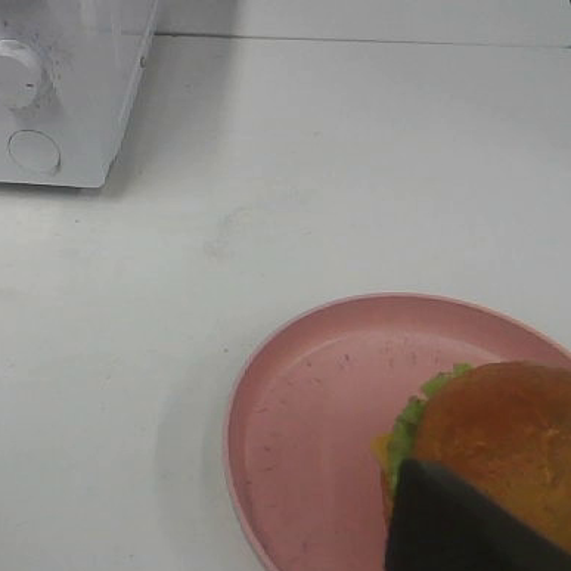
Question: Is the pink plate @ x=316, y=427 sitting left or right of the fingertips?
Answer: Right

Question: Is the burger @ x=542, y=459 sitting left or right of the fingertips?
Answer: Right

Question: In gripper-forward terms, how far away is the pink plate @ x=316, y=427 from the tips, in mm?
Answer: 257mm

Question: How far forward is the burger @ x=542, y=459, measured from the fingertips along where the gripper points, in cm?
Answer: 14.1cm

